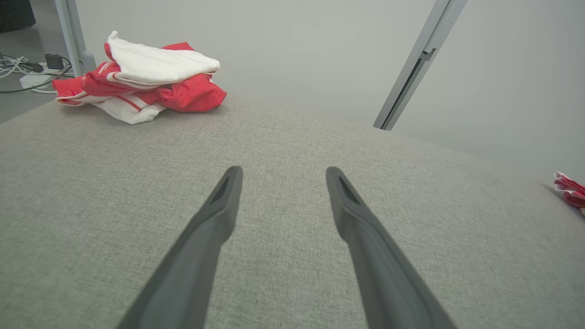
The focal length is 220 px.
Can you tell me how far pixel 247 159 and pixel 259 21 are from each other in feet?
1.680

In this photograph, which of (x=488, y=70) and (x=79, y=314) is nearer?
(x=79, y=314)

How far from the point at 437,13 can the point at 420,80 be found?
0.558 ft

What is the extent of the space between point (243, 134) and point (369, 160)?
0.177 metres

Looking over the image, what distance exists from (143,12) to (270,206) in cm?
74.2

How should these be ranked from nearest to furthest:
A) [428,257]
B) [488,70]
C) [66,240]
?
1. [66,240]
2. [428,257]
3. [488,70]

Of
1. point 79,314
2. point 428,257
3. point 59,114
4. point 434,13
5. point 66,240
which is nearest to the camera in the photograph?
point 79,314

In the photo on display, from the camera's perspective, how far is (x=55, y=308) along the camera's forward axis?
12.7cm

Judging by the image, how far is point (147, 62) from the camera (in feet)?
0.840

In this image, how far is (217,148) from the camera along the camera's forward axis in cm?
26.2

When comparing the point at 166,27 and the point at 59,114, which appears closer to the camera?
the point at 59,114

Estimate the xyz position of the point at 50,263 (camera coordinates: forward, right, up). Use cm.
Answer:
(14.3, -16.4, -7.1)

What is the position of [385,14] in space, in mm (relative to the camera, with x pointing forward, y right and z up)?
(559, 238, 368)

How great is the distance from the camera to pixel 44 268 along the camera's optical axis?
5.49 inches

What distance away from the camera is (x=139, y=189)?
0.199 m

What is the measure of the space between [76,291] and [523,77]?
959 millimetres

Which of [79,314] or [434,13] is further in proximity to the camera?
[434,13]

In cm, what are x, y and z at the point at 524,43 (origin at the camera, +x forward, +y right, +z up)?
(54.4, 60.5, 30.2)

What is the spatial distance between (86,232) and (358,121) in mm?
710

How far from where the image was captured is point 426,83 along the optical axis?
64.5cm

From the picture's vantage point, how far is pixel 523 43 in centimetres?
54.6

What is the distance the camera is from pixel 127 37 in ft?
2.180

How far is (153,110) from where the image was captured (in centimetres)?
27.6
